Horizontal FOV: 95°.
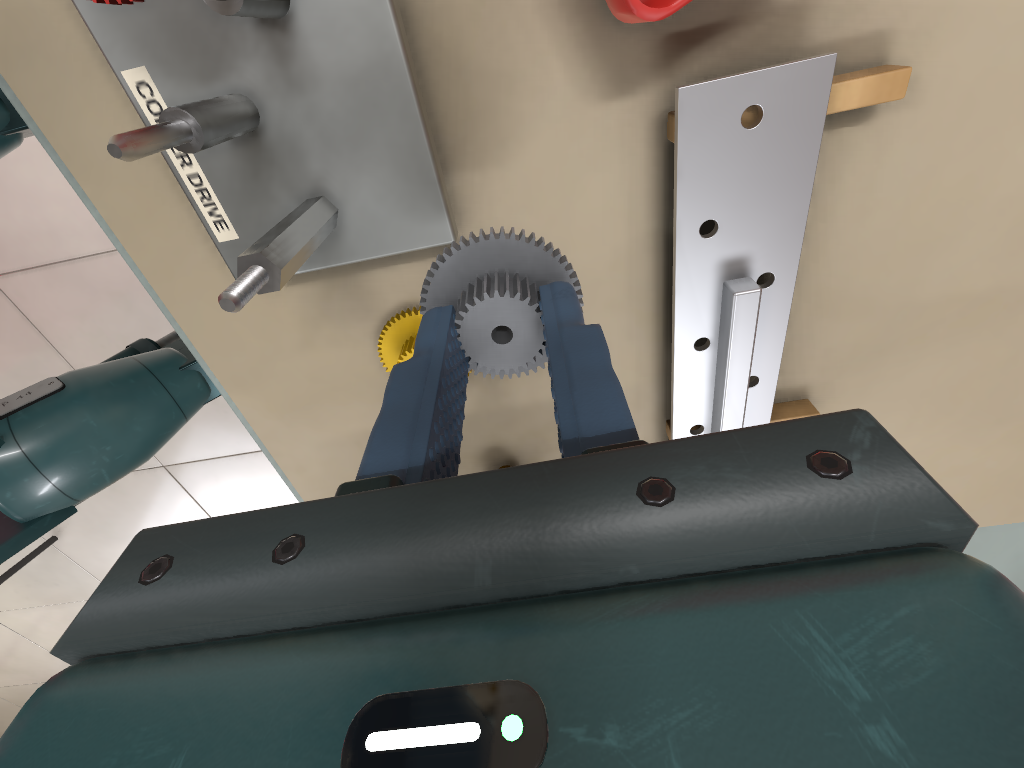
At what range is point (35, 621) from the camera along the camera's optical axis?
1892 mm

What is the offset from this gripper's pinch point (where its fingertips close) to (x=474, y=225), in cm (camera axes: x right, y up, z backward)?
(-1.3, 4.9, -5.4)

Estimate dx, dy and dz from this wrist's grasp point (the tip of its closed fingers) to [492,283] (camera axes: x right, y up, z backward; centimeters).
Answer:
(-0.3, 1.1, 0.8)

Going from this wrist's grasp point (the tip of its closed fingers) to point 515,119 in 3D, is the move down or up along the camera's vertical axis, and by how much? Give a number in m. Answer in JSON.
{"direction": "up", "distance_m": 0.082}

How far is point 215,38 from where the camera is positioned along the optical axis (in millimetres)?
153

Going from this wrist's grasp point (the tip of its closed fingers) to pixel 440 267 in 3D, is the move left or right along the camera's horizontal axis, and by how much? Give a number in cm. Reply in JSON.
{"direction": "left", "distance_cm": 1.9}

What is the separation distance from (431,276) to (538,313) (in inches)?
1.43

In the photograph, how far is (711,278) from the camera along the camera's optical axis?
202mm

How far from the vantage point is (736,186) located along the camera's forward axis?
0.590 ft

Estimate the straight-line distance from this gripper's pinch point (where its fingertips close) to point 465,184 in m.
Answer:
0.078

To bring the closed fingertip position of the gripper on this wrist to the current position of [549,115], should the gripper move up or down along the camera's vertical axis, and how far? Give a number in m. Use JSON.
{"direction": "up", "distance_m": 0.083}

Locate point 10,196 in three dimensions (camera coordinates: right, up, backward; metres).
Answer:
(-0.983, 0.368, -0.916)

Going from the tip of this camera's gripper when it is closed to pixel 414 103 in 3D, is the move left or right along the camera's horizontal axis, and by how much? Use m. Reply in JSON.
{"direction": "left", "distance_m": 0.031}

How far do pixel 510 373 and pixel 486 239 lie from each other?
0.049 m

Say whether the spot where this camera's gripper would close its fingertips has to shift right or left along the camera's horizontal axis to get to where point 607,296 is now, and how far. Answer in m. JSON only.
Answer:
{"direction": "right", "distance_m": 0.049}

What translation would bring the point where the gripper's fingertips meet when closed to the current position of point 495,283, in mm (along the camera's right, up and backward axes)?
(-2, 9, 14)

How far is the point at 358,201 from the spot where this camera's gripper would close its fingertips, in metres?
0.085

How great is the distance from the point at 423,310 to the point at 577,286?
5.1 centimetres

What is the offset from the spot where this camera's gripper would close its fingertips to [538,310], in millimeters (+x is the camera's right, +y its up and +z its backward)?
(11, 2, 12)

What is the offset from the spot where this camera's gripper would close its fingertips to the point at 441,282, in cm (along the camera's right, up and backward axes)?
(-1.9, 1.2, 0.4)
